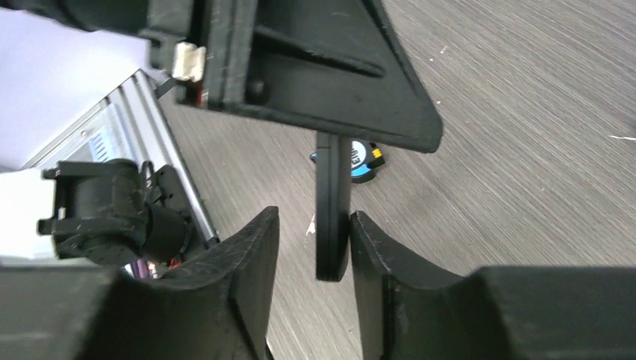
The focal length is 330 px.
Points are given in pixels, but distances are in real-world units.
The distance of the spot at (610, 143) from the spot at (54, 113) is about 0.729 meters.
The distance of the spot at (304, 253) from the spot at (25, 142) is about 0.531 meters.
The distance of the spot at (231, 309) from the spot at (367, 276) is about 0.035 meters.
The range from the camera to the spot at (304, 253) is 0.336 meters.
From where the picture was taken, the spot at (25, 142) is about 0.533 meters away.
The estimated depth of the spot at (367, 276) from the camera is 0.082 meters.
The z-distance from the camera to the spot at (342, 217) is 0.126 meters.
